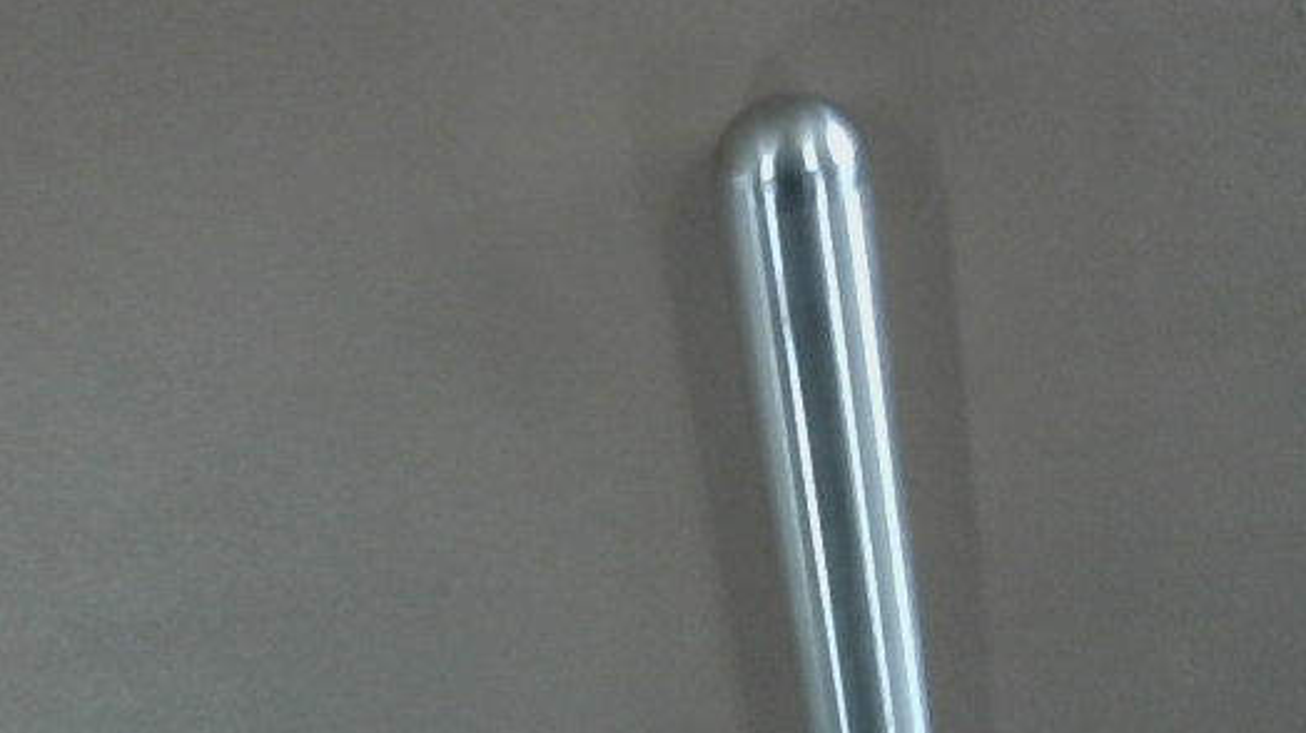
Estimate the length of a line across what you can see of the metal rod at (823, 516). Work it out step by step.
True size ≈ 2.3 cm
Opposite edges: (777, 523), (903, 505)
Size in pixels = √((903 - 777)² + (523 - 505)²) = 127 px
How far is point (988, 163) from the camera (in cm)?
19.0
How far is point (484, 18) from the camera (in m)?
0.174
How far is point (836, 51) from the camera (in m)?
0.180
